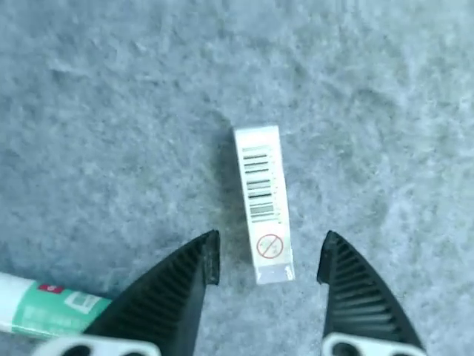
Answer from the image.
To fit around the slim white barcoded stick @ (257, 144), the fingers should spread 1.6 cm.
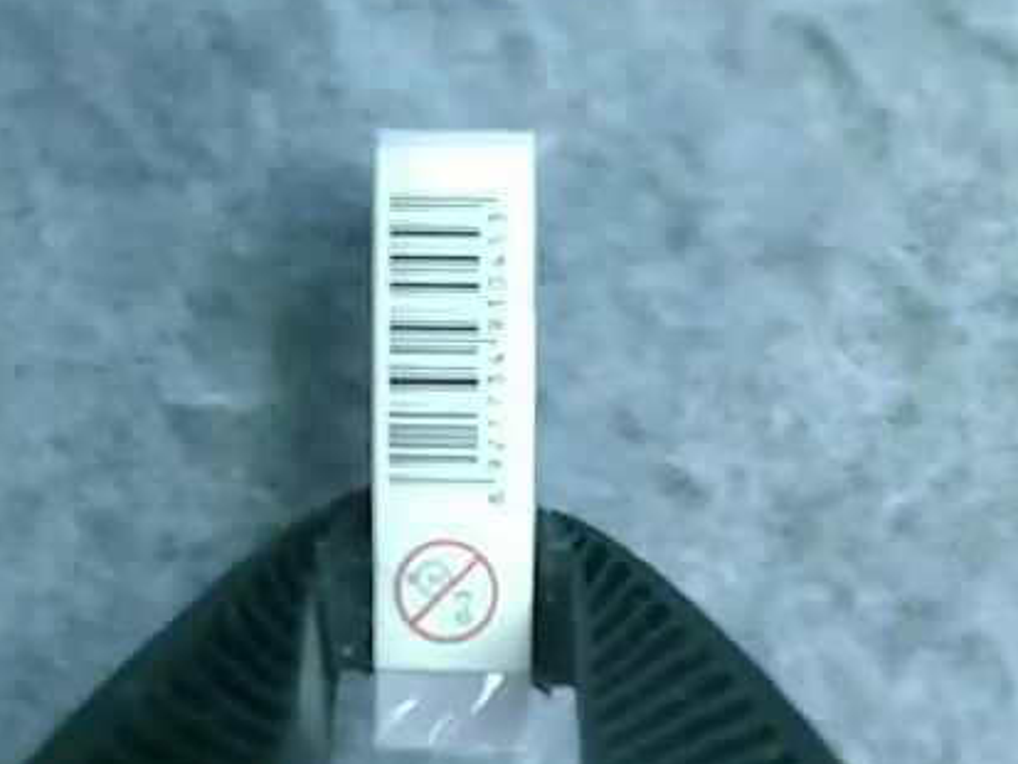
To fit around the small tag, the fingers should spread 1.6 cm.
